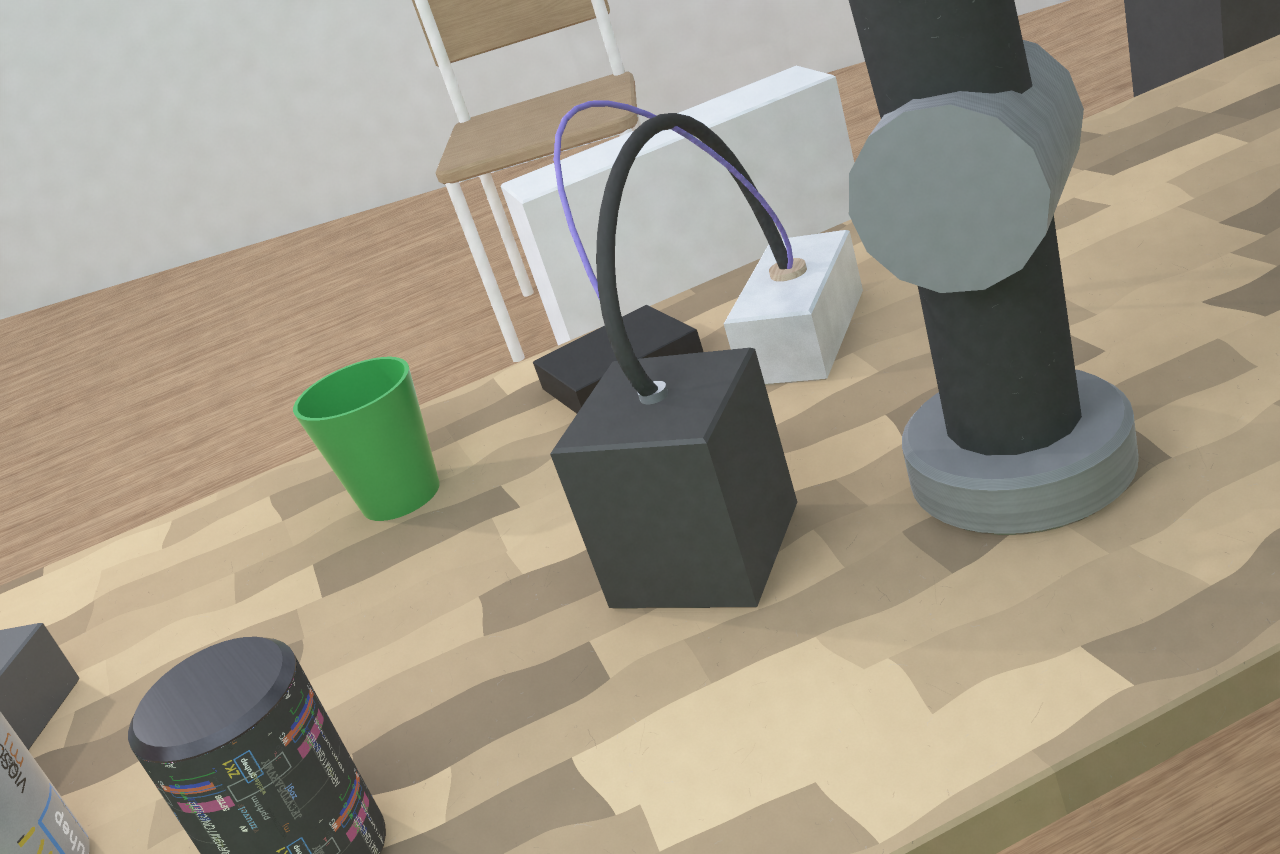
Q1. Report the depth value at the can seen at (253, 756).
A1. About 504 mm from the camera.

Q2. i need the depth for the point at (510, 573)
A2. It's 740 mm away.

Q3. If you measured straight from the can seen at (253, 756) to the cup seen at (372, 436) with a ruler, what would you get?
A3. Looks like 322 mm.

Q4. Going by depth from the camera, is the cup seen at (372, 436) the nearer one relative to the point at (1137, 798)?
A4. Yep

